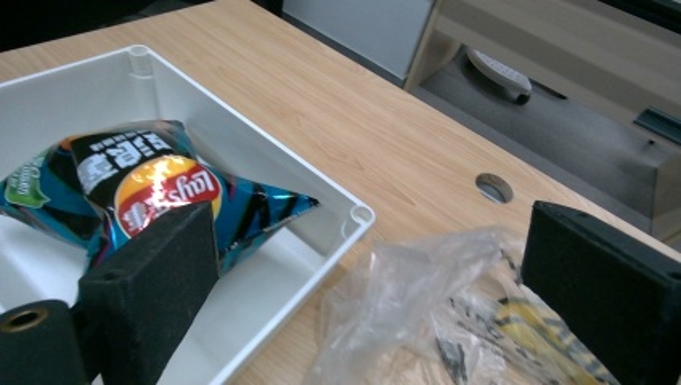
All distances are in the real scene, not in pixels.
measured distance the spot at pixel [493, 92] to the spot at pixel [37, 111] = 187 centimeters
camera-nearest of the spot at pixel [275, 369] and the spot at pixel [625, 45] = The spot at pixel [275, 369]
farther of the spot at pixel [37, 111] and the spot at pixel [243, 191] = The spot at pixel [37, 111]
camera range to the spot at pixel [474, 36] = 133 centimeters
